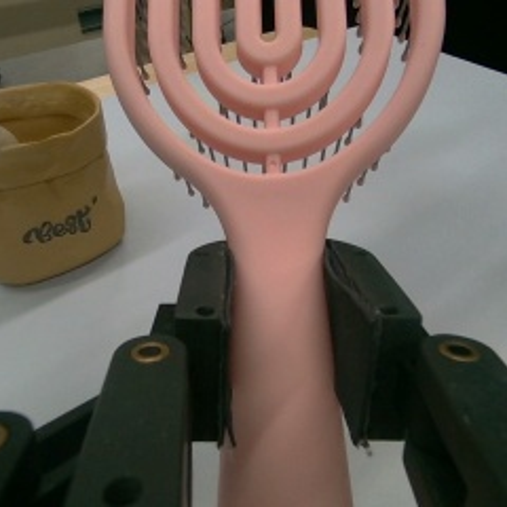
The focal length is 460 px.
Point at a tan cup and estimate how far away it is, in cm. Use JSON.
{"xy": [39, 201], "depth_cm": 20.9}
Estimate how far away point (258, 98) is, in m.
0.084
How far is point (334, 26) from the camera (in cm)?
8.5
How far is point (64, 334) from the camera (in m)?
0.216
